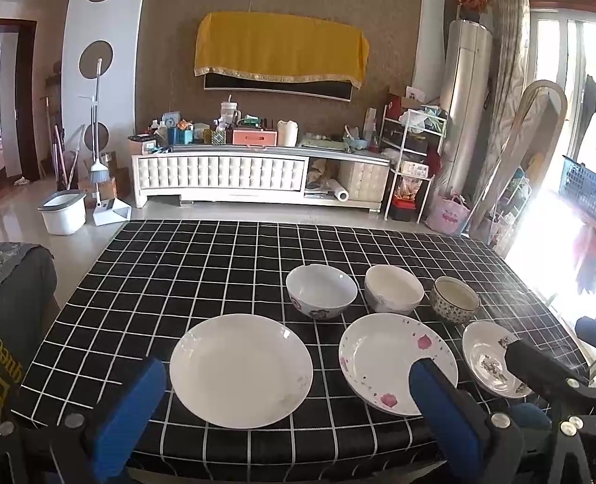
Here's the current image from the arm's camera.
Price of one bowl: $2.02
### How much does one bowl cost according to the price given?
One bowl costs $2.02.

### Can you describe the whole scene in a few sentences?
A table with a dark cloth stands in a living room, with white plates and bowls set out on it and dark gripper parts with blue pads in the foreground. Behind it is a long, low white cabinet covered in household items, below a screen partly draped with a cloth. Bright daylight comes in from the right, where there is also a tall mirror.

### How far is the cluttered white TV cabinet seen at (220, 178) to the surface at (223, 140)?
Around 9.2 inches

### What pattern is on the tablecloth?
A grid of white lines on black

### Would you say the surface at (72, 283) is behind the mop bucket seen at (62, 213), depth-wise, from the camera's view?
No

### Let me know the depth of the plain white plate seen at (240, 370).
Around 12.7 inches

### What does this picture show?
It shows several plates and bowls laid out on a table in a cluttered living room, seen from a robot or gripper camera.

